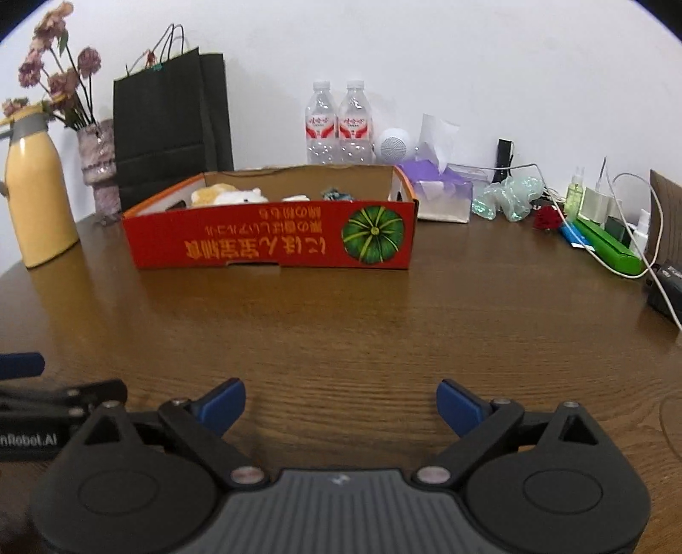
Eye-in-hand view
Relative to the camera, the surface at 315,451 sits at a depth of 5.9 in.
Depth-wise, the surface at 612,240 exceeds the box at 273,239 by 2.1 in.
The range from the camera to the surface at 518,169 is 21.6 in.
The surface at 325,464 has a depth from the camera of 5.6 in.
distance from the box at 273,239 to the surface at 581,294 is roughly 12.9 in
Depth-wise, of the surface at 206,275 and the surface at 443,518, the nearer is the surface at 443,518.
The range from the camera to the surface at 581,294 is 10.8 in.
